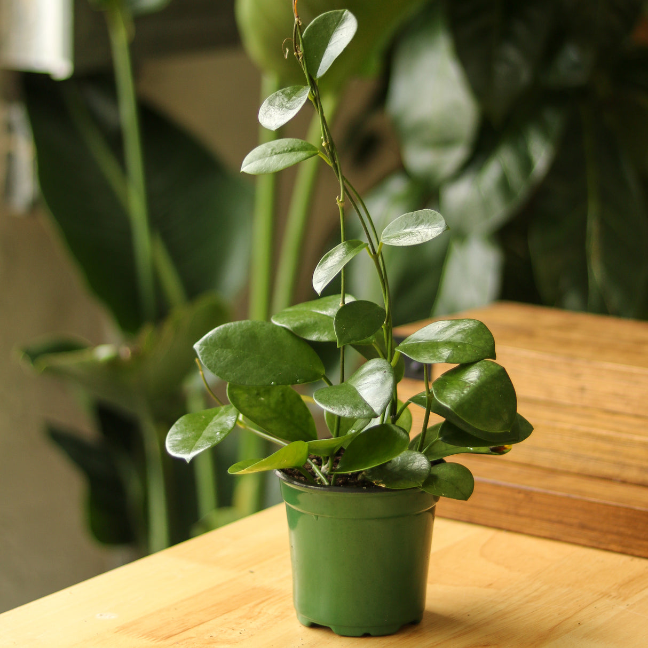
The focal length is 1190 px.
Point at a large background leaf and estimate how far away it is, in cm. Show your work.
Pixel: (172, 195)
Edges: (24, 88), (236, 290)
Apparent size = sqrt((236 - 24)^2 + (290 - 88)^2) = 293 px
Actual size: about 35.5 cm
Depth = focal length * actual size / apparent size = 1190 * 35.5 / 293 = 144.2 cm
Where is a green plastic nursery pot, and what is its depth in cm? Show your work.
Pixel: (358, 555)
Edges: (279, 471), (400, 626)
Apparent size = sqrt((400 - 279)^2 + (626 - 471)^2) = 197 px
Actual size: about 12.6 cm
Depth = focal length * actual size / apparent size = 1190 * 12.6 / 197 = 76.1 cm
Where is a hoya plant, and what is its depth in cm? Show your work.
Pixel: (357, 339)
Edges: (294, 9), (388, 487)
Apparent size = sqrt((388 - 294)^2 + (487 - 9)^2) = 487 px
Actual size: about 30.6 cm
Depth = focal length * actual size / apparent size = 1190 * 30.6 / 487 = 74.8 cm
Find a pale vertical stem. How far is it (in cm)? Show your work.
Pixel: (259, 307)
Edges: (246, 514), (269, 77)
Apparent size = sqrt((269 - 246)^2 + (514 - 77)^2) = 438 px
Actual size: about 49.0 cm
Depth = focal length * actual size / apparent size = 1190 * 49.0 / 438 = 133.1 cm
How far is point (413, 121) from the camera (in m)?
1.265
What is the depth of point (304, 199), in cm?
132.2
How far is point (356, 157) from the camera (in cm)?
166.1
